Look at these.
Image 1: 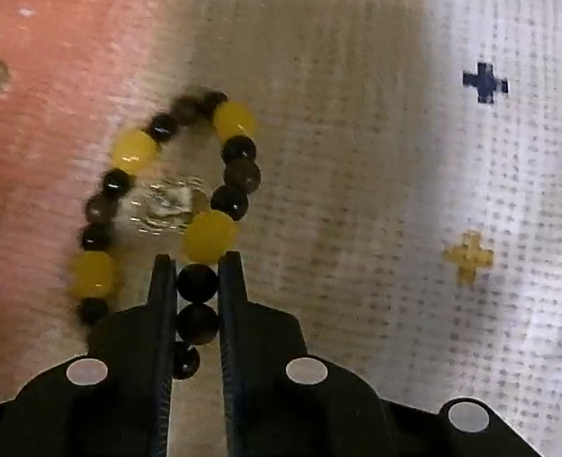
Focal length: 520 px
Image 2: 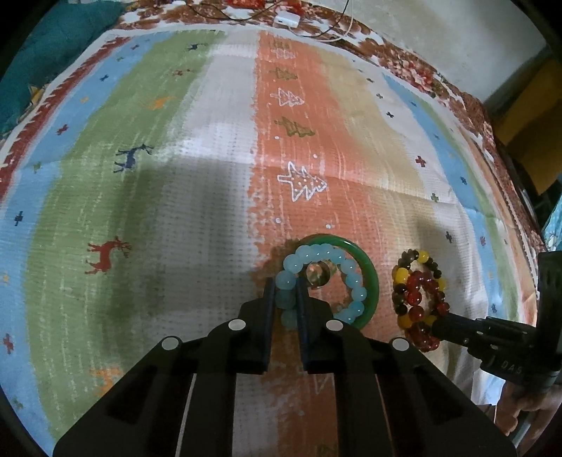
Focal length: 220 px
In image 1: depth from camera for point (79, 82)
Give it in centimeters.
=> The estimated depth of point (79, 82) from the camera is 16.8 cm.
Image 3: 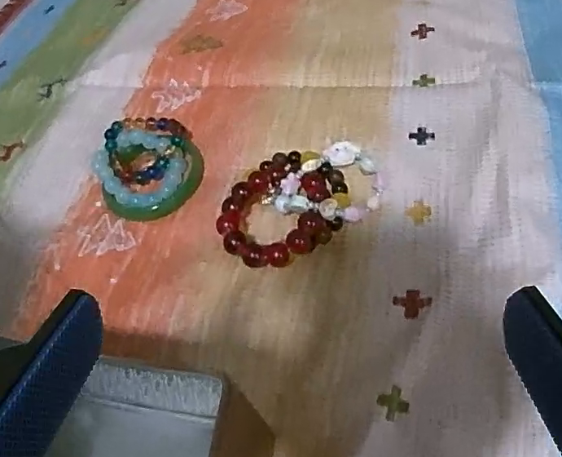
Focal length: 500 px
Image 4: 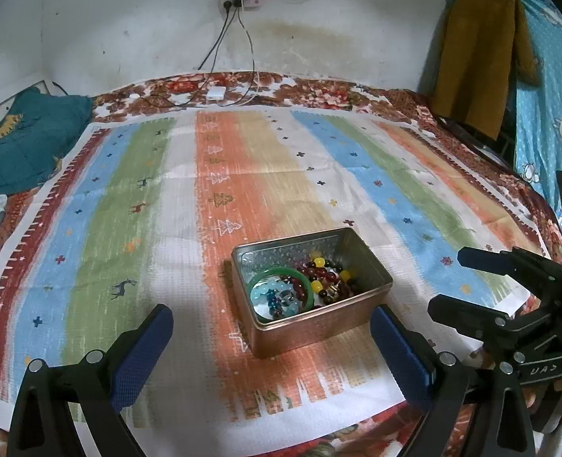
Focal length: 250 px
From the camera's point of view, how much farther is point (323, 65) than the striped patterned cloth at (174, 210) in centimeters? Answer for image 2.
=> Taking the striped patterned cloth at (174, 210) as the reference, point (323, 65) is farther away by 17.4 cm.
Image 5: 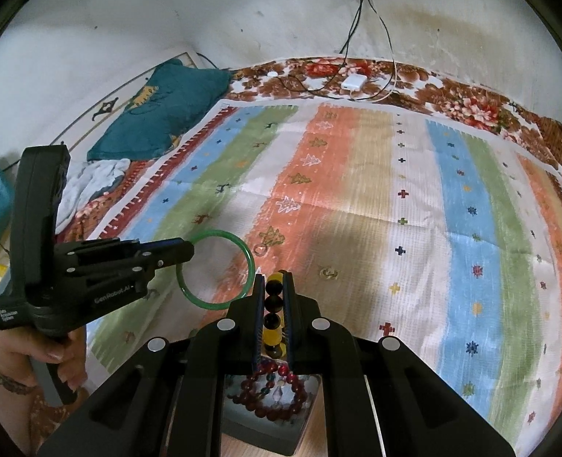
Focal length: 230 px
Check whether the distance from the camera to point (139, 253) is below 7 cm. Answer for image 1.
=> no
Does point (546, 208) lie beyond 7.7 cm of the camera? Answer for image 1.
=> yes
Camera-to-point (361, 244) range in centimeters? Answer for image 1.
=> Point (361, 244) is at a depth of 15.1 cm.
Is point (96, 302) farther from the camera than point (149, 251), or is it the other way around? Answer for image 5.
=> Given point (96, 302) and point (149, 251), the farther one from the lens is point (149, 251).
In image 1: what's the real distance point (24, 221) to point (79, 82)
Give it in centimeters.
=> A straight line from point (24, 221) to point (79, 82) would be 5.3 cm long.
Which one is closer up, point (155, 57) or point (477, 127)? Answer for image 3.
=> Between point (155, 57) and point (477, 127), the one closer to the camera is point (477, 127).
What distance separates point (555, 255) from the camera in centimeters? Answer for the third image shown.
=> From the look of it, point (555, 255) is 23.6 cm from the camera.
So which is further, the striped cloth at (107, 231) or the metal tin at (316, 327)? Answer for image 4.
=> In terms of distance to the camera, between the striped cloth at (107, 231) and the metal tin at (316, 327) the larger belongs to the striped cloth.
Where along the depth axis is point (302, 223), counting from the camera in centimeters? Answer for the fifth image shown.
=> Point (302, 223) appears at a camera distance of 35.1 cm.
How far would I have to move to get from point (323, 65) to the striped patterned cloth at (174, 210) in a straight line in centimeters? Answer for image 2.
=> The Euclidean distance from point (323, 65) to the striped patterned cloth at (174, 210) measures 36.9 cm.
